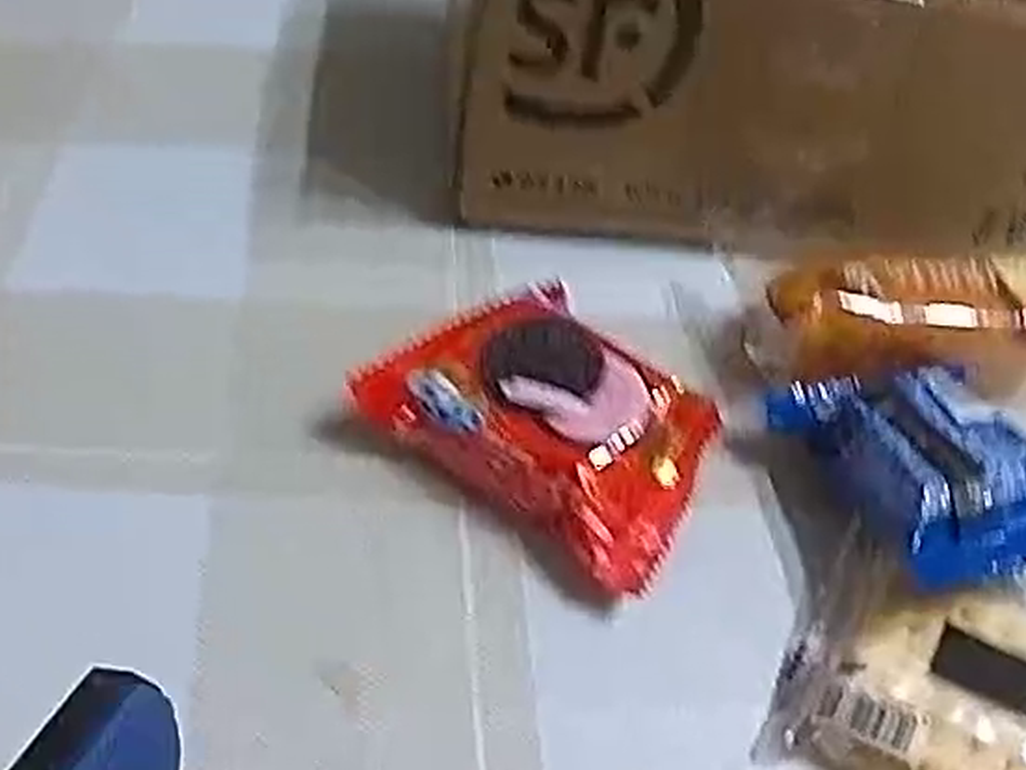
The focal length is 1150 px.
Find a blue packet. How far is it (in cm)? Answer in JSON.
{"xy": [947, 471], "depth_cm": 27.1}
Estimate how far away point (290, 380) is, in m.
0.30
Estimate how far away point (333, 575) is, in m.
0.26
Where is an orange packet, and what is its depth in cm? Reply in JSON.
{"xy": [937, 309], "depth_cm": 32.7}
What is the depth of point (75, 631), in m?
0.23
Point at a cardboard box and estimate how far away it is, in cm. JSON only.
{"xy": [779, 99], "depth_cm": 33.8}
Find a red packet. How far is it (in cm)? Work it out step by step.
Location: (541, 434)
Edges: (424, 333), (683, 521)
Apparent size = √((683 - 424)² + (521 - 333)²) = 320 px
Real size ≈ 8.0 cm
Depth = focal length · real size / apparent size = 1150 · 8.0 / 320 = 28.8 cm
